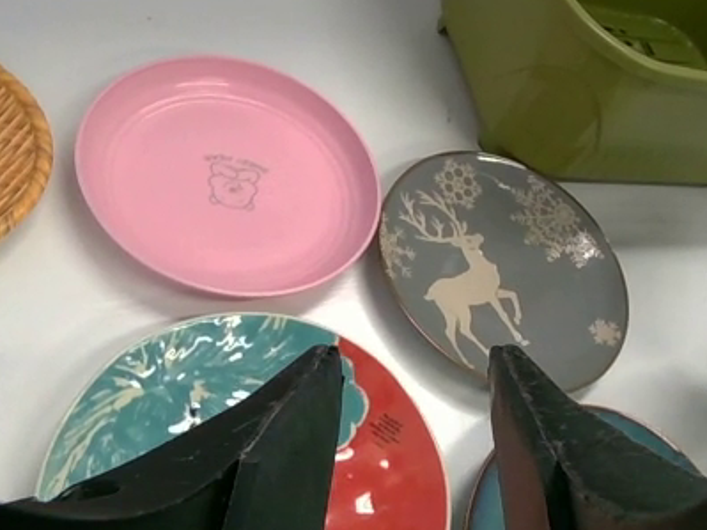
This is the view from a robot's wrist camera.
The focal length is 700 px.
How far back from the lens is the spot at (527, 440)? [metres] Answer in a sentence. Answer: Relative to the camera, the spot at (527, 440) sits at a depth of 0.089 m.
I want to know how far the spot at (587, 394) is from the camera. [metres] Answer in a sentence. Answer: In camera coordinates, the spot at (587, 394) has a depth of 0.497 m.
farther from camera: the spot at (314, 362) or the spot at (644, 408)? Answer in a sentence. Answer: Of the spot at (314, 362) and the spot at (644, 408), the camera is farther from the spot at (644, 408).
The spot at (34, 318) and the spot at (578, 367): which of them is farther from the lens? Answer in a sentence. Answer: Seen from the camera, of the spot at (34, 318) and the spot at (578, 367) the further one is the spot at (578, 367).
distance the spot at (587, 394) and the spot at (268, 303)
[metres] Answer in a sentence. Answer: The estimated distance from the spot at (268, 303) to the spot at (587, 394) is 0.242 m.
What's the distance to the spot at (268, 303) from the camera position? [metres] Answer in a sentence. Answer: The distance between the camera and the spot at (268, 303) comes out to 0.455 m.
